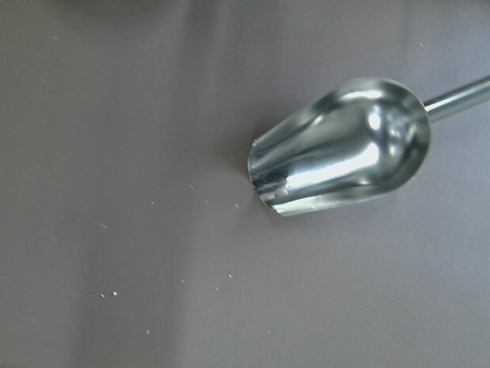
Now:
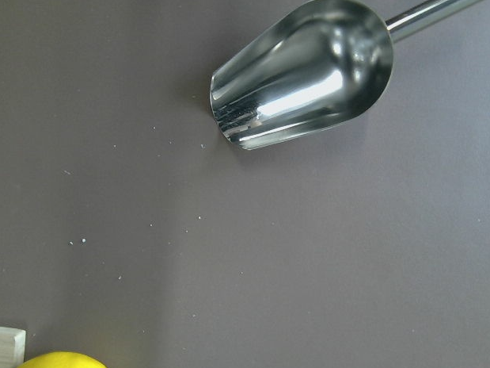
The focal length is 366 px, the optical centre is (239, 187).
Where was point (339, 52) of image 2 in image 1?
[376, 128]
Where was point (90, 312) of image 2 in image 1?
[116, 365]
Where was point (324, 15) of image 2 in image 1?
[365, 93]
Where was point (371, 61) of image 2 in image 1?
[407, 138]
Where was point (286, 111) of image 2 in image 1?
[323, 180]
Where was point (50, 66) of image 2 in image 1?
[95, 122]
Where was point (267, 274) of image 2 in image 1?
[293, 337]
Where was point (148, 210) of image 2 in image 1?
[180, 267]
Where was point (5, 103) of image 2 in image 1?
[49, 155]
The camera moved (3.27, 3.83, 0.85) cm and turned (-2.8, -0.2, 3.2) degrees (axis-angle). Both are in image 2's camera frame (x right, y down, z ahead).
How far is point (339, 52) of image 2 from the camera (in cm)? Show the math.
Same point in image 1: (376, 128)
Lens distortion: small
With the camera's turn undone = (376, 128) rotated by (2.8, 0.2, -3.2) degrees = (375, 102)
Shift in y = 102 − 52 = 50 px
Pixels from centre = 102 − 187 = -85 px
Depth = (focal length × move down − pixels from centre × move ahead) / shift = (366 × 3.83 − (-85) × 0.85) / 50 = (1401.78 − (-72.25)) / 50 = 1474.03 / 50 = 29.5 cm
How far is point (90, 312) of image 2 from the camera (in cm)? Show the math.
Same point in image 1: (116, 365)
Lens distortion: small
With the camera's turn undone = (116, 365) rotated by (2.8, 0.2, -3.2) degrees = (130, 350)
Shift in x = 130 − 90 = 40 px
Pixels from centre = 130 − 239 = -109 px
Depth = (focal length × move right − pixels from centre × move ahead) / shift = (366 × 3.27 − (-109) × 0.85) / 40 = (1196.82 − (-92.65)) / 40 = 1289.47 / 40 = 32.2 cm
